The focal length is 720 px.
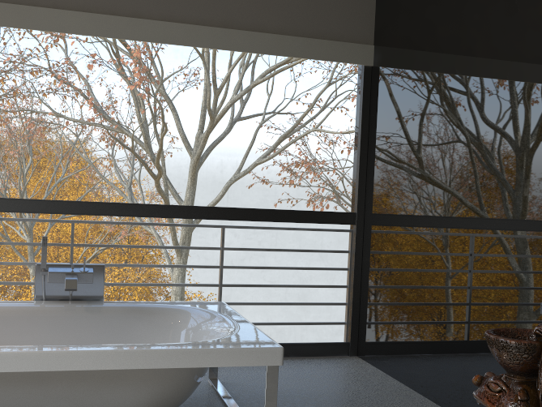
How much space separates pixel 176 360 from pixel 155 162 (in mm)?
13704

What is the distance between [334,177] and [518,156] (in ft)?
12.9

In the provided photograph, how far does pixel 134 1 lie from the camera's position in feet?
16.0

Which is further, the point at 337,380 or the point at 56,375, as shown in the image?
the point at 337,380

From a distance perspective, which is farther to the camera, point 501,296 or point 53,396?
point 501,296

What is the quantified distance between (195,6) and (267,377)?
282cm

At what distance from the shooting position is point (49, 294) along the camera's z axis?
4.29 m

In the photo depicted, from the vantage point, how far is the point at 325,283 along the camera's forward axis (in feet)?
24.0

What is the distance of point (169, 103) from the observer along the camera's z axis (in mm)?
18319

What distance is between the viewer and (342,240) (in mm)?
7368

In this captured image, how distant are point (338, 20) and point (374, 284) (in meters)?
1.94

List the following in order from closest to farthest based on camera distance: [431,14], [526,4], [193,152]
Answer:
[526,4] → [431,14] → [193,152]

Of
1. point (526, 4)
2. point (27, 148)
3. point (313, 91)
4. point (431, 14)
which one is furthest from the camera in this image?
point (27, 148)

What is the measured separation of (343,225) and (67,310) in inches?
151

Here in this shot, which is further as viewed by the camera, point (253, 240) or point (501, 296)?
point (253, 240)

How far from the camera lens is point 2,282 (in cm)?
775

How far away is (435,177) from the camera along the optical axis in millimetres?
4356

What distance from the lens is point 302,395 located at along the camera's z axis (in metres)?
4.29

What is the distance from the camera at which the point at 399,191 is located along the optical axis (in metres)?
4.82

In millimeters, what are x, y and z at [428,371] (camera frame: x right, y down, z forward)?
(954, 1020, 4335)

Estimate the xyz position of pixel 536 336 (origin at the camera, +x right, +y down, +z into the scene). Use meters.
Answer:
(0.29, 0.15, 0.79)

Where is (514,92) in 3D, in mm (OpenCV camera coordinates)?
(1229, -557, 3601)

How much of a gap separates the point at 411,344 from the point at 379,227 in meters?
0.92
